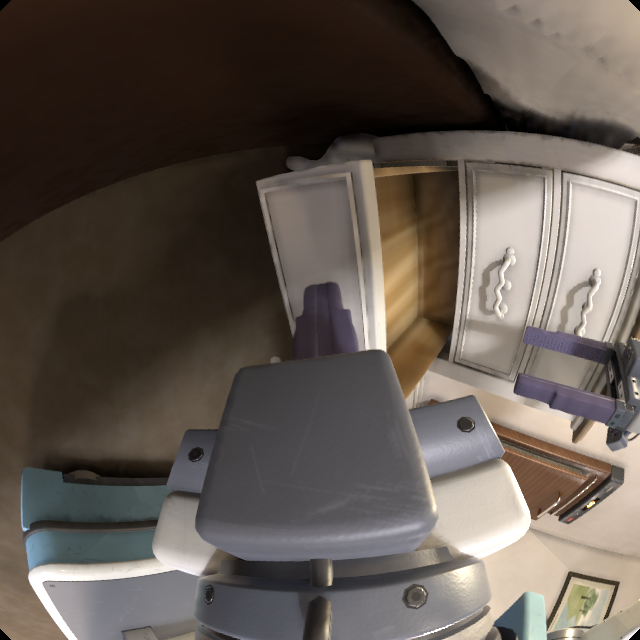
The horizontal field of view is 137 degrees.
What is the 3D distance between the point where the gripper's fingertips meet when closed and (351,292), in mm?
31

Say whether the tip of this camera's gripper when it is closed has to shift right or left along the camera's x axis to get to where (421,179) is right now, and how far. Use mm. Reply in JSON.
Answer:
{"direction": "right", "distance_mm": 161}

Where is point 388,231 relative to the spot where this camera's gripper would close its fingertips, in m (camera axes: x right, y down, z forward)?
(0.094, -0.109, 0.186)

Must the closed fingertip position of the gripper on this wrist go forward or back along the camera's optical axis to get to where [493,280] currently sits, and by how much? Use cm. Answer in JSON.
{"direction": "forward", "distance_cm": 12.8}

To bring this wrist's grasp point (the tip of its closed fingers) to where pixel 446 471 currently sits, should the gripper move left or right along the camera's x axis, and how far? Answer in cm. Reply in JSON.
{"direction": "right", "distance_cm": 2.4}

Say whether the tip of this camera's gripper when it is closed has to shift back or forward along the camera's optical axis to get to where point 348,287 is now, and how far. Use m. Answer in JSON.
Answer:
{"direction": "forward", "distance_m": 0.023}

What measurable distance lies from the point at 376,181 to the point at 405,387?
0.929 feet

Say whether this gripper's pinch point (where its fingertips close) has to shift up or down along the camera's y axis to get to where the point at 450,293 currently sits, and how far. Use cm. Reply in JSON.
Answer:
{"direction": "up", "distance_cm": 3.1}

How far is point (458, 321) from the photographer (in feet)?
1.19

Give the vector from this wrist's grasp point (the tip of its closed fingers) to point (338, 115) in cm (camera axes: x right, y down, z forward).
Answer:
(1.5, -17.2, 2.7)

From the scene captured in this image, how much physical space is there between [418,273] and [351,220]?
0.35 m

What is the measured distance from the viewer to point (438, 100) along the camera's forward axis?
5.70 inches

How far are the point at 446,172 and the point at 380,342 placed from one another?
0.31 meters

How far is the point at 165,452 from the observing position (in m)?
0.39

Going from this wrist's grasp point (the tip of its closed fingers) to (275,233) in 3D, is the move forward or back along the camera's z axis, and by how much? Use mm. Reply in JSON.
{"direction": "forward", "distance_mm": 49}

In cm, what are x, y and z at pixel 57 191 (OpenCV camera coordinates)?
(-20.3, -9.9, 11.8)

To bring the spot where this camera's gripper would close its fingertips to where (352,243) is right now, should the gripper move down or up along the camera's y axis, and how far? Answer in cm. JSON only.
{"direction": "up", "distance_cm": 3.4}

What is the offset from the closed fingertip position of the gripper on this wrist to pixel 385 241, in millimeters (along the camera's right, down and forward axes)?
(89, -94, 186)

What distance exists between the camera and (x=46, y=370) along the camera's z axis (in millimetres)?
220

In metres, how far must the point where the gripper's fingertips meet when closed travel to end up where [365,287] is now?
0.03
